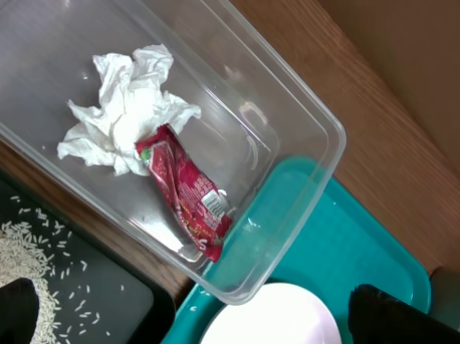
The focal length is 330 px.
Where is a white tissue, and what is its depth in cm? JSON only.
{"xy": [137, 108], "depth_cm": 27.5}
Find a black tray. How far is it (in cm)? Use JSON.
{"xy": [132, 304], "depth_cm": 31.5}
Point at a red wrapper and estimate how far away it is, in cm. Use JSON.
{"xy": [197, 202], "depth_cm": 32.0}
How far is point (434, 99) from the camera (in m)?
0.437
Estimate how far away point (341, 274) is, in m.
0.410
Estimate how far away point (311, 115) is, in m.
0.296
